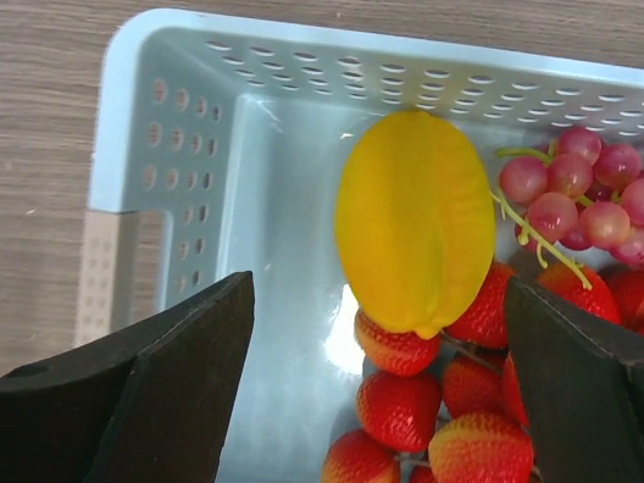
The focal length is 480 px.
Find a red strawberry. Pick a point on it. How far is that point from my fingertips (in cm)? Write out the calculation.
Where the fingertips would meet: pixel (376, 285), depth ≈ 14.9 cm
Red strawberry: pixel (397, 405), depth ≈ 20.5 cm
Ahead = object depth - fingertip depth = 20.5 - 14.9 = 5.6 cm
Right of the fingertips ≈ 0.8 cm
Down from the fingertips ≈ 5.8 cm
Distance = sqrt(ahead^2 + right^2 + down^2) = sqrt(5.6^2 + 0.8^2 + 5.8^2) = 8.1 cm
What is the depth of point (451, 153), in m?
0.184
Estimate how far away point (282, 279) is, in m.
0.233
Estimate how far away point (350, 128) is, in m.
0.227
